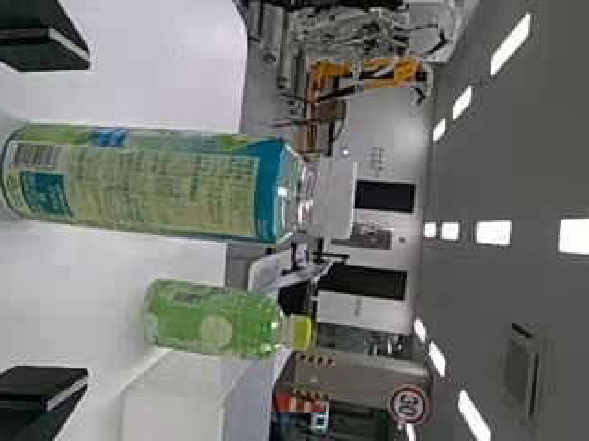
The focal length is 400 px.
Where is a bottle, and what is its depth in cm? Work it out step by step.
Pixel: (203, 318)
Endpoints: (142, 309), (311, 335)
Span in pixels = √((311 - 142)² + (335 - 309)²) = 171 px
True span ≈ 15.8 cm
Distance = focal length × true span / span in pixels = 400 × 15.8 / 171 = 37.0 cm
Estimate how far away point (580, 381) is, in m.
2.947
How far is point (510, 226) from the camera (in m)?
4.502
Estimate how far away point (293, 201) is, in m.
0.194
